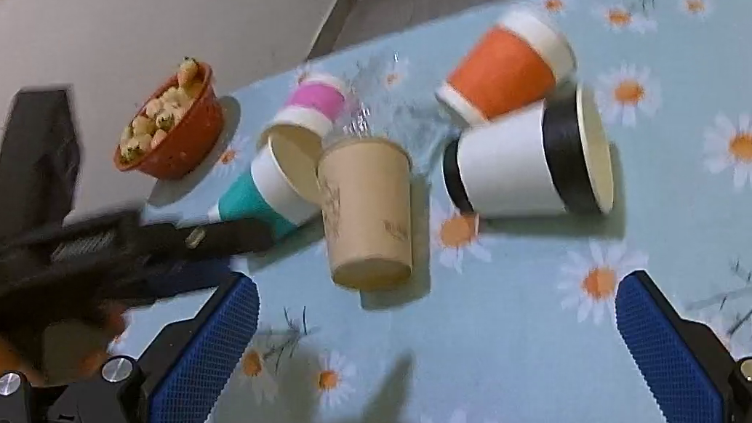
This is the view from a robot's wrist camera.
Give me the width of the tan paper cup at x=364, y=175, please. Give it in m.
approx. 0.057 metres

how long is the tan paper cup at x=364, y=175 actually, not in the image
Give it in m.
approx. 0.100 metres

